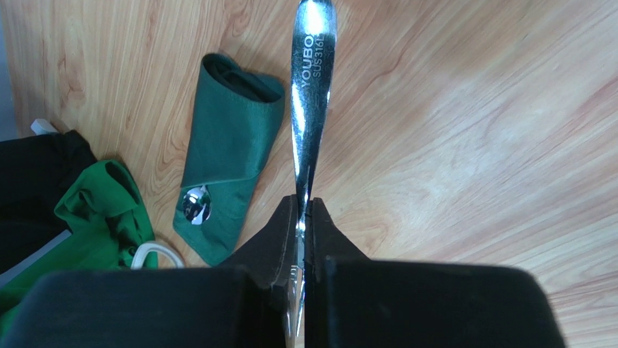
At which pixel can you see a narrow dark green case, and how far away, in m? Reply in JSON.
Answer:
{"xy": [231, 140], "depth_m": 0.303}

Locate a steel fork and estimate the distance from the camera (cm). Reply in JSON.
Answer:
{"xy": [314, 79], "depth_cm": 10.3}

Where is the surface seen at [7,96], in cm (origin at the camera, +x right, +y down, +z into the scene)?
(-52.6, -13.5, 58.6)

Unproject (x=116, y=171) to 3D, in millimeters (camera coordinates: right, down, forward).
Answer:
(-267, -4, 474)

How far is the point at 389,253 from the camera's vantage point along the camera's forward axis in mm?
292

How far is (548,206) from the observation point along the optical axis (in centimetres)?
20.9

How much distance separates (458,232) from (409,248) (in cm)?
4.3

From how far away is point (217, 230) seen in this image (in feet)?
1.293

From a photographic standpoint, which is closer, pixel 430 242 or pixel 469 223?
pixel 469 223

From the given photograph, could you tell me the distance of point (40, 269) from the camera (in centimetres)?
43.5

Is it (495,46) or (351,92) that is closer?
(495,46)

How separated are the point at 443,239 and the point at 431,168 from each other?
58mm

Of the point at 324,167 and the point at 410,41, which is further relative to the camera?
the point at 324,167

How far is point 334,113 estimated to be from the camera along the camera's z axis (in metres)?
0.257

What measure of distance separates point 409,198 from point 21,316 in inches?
9.71

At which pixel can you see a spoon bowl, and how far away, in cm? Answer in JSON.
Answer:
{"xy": [195, 202], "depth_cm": 37.9}

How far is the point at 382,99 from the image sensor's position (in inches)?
9.15

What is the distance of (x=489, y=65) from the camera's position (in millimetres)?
191

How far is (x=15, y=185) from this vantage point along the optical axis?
48.1cm

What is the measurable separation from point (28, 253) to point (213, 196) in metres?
0.368
